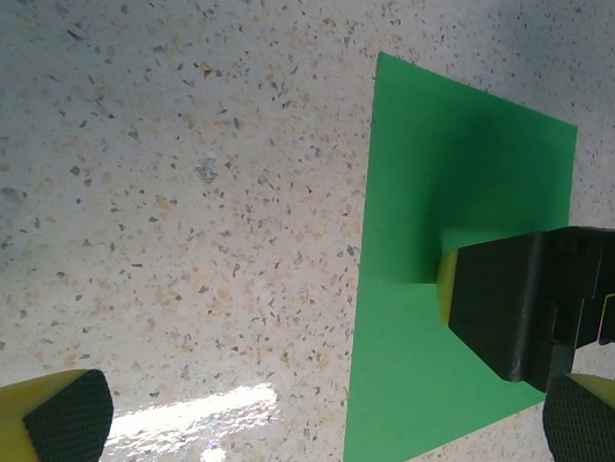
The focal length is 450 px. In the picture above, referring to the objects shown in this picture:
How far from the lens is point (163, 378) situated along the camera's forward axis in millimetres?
152

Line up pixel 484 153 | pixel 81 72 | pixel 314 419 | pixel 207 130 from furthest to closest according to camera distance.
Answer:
pixel 484 153
pixel 314 419
pixel 207 130
pixel 81 72

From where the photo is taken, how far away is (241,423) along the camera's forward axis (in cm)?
17.1

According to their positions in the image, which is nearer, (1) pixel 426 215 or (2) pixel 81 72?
(2) pixel 81 72

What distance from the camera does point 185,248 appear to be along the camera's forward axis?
0.152 m

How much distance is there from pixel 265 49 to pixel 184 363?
0.114 m

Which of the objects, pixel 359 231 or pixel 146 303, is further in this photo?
pixel 359 231

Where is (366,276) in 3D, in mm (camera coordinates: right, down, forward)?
(27, 20, 202)

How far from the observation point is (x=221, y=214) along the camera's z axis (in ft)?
0.518

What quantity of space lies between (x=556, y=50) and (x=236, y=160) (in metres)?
0.238

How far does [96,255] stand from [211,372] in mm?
58

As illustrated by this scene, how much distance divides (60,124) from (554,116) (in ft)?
0.929

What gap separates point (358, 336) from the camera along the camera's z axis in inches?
7.99

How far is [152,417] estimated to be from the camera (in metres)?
0.151

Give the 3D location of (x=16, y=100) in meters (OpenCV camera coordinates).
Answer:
(-0.077, -0.035, 0.120)

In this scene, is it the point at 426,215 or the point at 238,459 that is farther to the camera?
the point at 426,215

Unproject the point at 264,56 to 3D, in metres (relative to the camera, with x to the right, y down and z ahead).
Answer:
(-0.015, -0.063, 0.161)

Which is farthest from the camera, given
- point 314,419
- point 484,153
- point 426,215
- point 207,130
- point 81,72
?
point 484,153

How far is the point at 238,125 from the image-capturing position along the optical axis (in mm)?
158

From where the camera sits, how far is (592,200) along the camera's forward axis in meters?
0.333

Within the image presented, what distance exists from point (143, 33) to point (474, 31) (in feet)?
0.560

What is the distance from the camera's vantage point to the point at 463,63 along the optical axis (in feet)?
0.746
